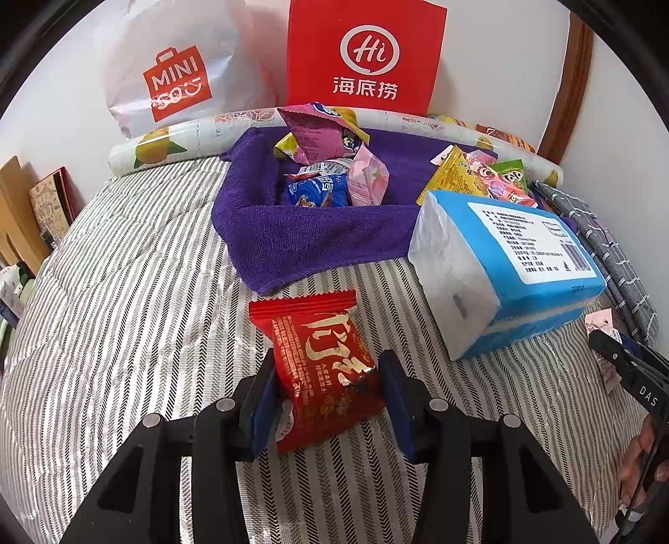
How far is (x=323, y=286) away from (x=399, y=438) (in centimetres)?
10.3

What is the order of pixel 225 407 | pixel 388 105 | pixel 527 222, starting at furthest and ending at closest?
pixel 388 105 → pixel 527 222 → pixel 225 407

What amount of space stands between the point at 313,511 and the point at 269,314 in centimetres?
9.1

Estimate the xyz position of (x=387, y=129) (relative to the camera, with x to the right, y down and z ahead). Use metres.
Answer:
(0.077, -0.218, 0.292)

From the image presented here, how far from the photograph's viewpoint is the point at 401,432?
2.92 inches

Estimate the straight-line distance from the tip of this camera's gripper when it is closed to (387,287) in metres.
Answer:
0.061

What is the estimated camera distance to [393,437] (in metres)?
0.104

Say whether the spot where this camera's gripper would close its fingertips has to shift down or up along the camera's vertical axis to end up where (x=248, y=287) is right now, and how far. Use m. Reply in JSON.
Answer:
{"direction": "up", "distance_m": 0.037}

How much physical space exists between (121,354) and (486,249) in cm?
21.1

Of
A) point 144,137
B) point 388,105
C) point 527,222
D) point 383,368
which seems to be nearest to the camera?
point 383,368

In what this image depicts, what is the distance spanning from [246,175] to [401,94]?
0.296 meters

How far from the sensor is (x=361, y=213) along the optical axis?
152 mm

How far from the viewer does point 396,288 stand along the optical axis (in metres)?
0.163

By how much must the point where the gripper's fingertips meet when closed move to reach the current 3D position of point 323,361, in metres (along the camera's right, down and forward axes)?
(-0.003, -0.007, -0.031)

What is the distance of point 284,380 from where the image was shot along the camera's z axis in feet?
0.312

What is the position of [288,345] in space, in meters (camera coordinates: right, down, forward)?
(-0.017, 0.022, 0.101)

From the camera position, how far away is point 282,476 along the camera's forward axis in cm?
8.8

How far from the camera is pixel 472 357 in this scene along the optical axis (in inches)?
5.25

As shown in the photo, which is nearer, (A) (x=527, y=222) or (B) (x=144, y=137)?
(A) (x=527, y=222)

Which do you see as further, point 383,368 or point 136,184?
point 136,184

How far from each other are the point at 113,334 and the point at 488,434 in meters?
0.201

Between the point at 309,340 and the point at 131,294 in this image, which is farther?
the point at 131,294

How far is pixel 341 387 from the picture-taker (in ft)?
0.311

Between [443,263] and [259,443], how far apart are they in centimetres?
12.5

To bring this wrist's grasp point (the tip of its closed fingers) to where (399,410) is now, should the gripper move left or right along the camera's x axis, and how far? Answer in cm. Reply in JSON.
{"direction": "right", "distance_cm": 2.4}

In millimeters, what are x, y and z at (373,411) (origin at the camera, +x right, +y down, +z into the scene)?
(20, 55, 108)

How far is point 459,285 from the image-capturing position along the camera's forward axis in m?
0.120
